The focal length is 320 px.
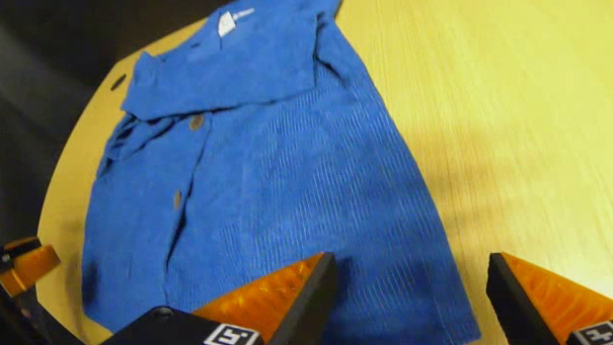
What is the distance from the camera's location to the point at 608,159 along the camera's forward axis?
147mm

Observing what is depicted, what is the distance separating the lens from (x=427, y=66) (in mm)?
272

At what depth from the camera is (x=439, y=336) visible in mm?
148

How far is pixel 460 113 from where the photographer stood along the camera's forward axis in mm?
229

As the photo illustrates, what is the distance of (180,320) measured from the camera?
0.09 metres

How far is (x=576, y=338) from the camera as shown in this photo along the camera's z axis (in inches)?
2.06

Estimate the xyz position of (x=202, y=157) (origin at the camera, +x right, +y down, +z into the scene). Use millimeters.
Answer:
(-108, -14, 315)

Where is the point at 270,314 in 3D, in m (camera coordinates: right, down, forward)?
(-0.017, 0.059, 0.107)

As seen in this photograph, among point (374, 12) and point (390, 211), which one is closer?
point (390, 211)

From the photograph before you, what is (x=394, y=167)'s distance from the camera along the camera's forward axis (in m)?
0.22

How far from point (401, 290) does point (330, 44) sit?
284 mm

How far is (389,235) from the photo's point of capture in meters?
0.19

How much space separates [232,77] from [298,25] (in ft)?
0.36

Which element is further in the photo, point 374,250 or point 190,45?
point 190,45

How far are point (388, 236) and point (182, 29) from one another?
2.384 feet

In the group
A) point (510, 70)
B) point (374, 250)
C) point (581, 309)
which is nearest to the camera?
point (581, 309)

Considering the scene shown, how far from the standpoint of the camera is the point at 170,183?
0.31 m

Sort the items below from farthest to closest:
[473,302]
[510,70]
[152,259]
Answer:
1. [152,259]
2. [510,70]
3. [473,302]

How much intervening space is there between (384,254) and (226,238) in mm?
126

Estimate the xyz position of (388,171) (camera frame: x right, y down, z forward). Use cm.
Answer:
(5.8, 0.0, 22.0)

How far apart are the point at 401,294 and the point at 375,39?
0.31 m

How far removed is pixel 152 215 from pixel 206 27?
0.44 m

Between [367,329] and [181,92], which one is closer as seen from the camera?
[367,329]
